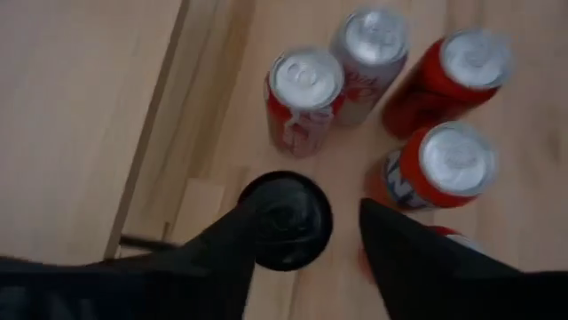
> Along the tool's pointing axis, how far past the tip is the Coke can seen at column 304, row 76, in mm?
137 millimetres.
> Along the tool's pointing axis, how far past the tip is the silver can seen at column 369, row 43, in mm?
153 millimetres.
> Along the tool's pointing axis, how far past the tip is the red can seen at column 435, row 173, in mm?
95 millimetres.
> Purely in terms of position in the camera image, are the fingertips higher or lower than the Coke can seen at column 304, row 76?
Lower.
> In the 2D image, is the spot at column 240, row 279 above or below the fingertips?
Below.
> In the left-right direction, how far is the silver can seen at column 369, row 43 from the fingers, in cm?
Right 5.7 centimetres.
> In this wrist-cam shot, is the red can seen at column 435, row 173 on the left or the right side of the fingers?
Right.
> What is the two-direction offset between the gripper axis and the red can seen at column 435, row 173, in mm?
Right 97 millimetres, down 23 millimetres.
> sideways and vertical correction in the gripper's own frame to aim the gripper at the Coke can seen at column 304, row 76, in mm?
Right 4 millimetres, up 42 millimetres.
